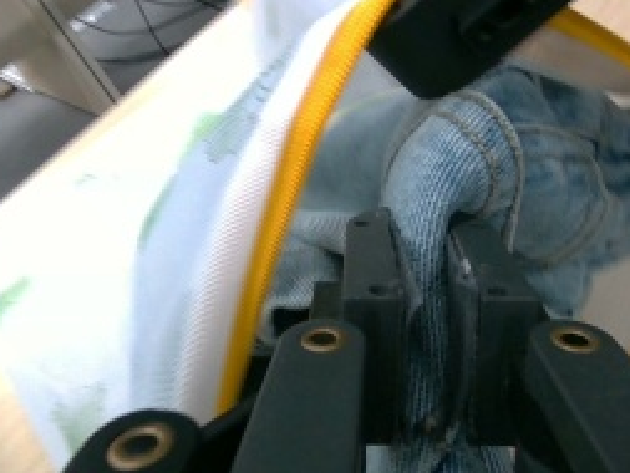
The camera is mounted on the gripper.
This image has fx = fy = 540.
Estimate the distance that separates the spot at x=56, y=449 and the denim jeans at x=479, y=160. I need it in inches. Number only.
11.6
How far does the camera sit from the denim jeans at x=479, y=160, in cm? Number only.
9.7
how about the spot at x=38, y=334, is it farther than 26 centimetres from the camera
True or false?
true
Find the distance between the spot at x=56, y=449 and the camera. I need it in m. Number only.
0.306
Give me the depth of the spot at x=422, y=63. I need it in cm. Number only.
9.7
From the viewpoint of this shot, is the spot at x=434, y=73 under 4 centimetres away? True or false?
false
